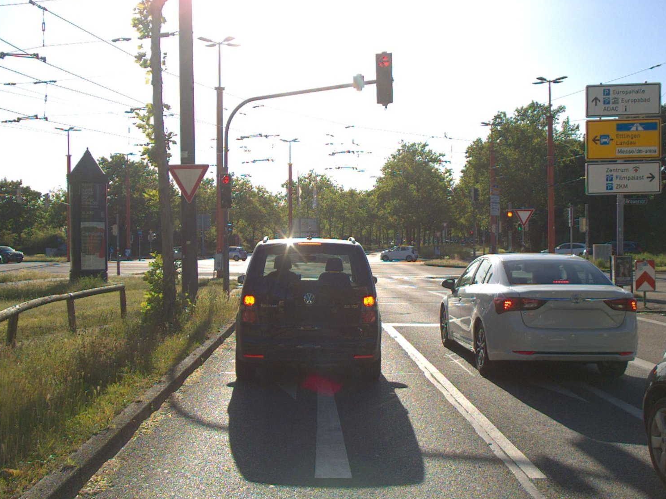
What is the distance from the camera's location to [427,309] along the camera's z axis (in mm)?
18685

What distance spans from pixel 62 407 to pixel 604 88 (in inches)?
810

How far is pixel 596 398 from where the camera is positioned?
758 cm

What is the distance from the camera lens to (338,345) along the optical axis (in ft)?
26.0

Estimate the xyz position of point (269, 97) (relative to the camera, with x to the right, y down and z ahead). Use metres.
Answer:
(-1.58, -3.57, 17.72)

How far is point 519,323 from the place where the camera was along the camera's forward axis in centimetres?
826

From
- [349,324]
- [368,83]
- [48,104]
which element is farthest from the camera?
[48,104]

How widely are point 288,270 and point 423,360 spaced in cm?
273

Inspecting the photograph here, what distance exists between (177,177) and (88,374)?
25.1 feet

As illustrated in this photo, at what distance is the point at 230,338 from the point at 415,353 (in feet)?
10.8

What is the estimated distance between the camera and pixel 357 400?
24.4 ft

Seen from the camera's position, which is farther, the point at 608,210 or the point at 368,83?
the point at 608,210

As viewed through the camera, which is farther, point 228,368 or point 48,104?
point 48,104

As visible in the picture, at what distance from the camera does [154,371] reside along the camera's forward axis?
8070mm

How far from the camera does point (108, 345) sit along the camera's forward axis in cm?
894

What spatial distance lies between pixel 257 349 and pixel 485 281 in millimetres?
3307

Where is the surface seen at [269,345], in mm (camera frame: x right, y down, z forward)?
(-694, 1012, 7924)

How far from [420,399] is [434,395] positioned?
0.88 ft

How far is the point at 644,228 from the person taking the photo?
2801 inches

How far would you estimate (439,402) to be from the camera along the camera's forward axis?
294 inches

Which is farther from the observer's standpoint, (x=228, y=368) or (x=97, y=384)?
(x=228, y=368)

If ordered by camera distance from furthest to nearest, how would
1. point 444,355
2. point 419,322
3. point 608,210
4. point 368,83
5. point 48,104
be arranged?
point 608,210, point 48,104, point 368,83, point 419,322, point 444,355

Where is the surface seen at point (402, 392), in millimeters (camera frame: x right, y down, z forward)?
(749, 1473, 7835)
